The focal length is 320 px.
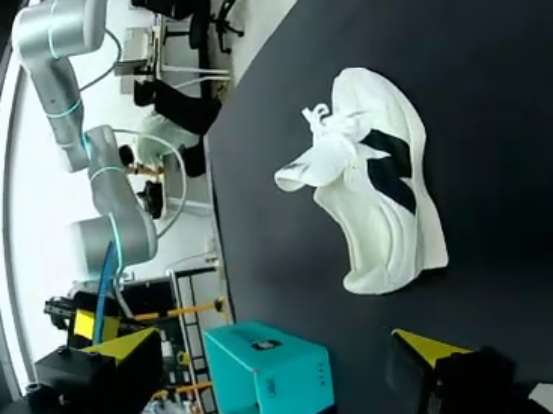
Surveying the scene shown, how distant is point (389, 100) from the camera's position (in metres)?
0.349

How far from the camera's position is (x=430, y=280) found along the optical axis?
354mm

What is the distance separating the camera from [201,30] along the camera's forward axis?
2.759 m

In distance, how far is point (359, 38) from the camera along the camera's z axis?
0.424 m

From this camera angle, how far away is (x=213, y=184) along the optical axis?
45.55 inches

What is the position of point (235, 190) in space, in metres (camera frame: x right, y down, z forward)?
(-0.122, -0.050, 0.947)

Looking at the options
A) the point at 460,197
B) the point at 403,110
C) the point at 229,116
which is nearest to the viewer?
the point at 460,197

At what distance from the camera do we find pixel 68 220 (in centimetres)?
278.4

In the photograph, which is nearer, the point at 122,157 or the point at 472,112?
the point at 472,112

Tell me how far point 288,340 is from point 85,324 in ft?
1.552

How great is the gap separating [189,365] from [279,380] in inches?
101.15

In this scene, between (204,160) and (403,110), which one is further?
(204,160)

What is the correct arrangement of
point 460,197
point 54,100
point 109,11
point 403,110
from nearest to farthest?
point 460,197, point 403,110, point 54,100, point 109,11

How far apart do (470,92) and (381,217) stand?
0.566ft

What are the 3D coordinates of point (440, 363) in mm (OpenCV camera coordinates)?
(44, 42, 69)

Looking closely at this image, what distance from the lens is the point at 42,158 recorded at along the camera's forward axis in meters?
2.736

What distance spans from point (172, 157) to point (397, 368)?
2849 millimetres

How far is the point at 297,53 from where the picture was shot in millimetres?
580

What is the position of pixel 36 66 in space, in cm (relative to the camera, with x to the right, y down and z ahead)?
(-45.2, -26.9, 43.1)

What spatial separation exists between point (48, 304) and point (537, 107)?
22.78 inches

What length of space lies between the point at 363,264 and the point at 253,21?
2821 millimetres

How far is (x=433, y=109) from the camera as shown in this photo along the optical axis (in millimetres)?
331

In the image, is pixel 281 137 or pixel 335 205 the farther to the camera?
pixel 281 137
